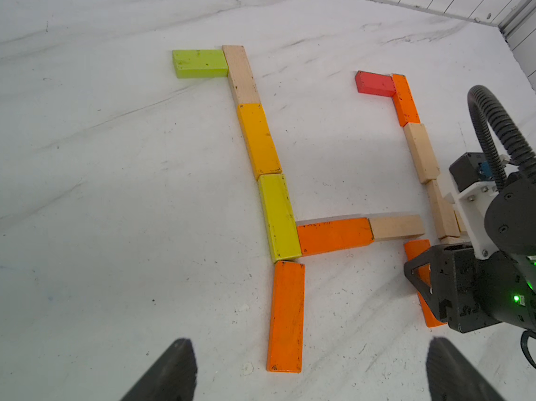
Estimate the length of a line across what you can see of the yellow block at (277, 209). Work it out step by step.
Physical size: about 8.8 cm
Opposite edges: (270, 173), (287, 259)
Size in pixels = sqrt((287 - 270)^2 + (259 - 173)^2) = 88 px
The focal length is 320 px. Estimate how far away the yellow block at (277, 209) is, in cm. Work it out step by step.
Distance = focal length * physical size / size in pixels = 320 * 8.8 / 88 = 32.0 cm
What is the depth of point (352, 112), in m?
0.45
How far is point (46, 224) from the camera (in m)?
0.27
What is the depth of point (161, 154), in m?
0.33
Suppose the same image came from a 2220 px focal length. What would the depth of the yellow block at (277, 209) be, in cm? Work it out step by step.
Distance = focal length * physical size / size in pixels = 2220 * 8.8 / 88 = 222.0 cm
